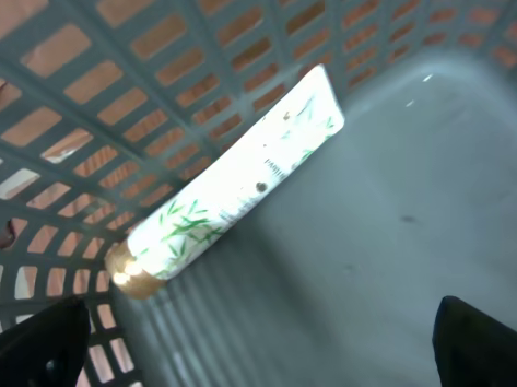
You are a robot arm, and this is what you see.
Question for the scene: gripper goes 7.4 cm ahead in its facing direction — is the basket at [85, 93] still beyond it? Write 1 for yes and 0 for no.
1
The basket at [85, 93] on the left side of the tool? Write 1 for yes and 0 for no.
1
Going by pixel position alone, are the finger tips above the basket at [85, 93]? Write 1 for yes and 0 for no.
0
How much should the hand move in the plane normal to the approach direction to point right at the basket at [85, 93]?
left 7.8 cm, up 4.1 cm
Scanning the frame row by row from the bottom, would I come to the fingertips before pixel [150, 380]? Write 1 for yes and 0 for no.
0
